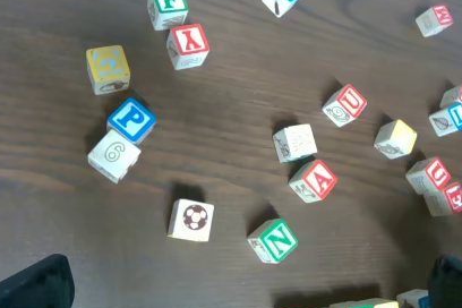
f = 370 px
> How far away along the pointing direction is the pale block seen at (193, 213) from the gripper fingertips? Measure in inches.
7.0
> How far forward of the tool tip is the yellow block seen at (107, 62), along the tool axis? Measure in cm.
24.0
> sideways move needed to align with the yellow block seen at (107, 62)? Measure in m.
0.119 left
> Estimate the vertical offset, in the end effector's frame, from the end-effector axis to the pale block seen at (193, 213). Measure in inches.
4.4 down
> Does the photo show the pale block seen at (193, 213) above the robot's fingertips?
yes
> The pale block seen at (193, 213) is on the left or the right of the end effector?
left
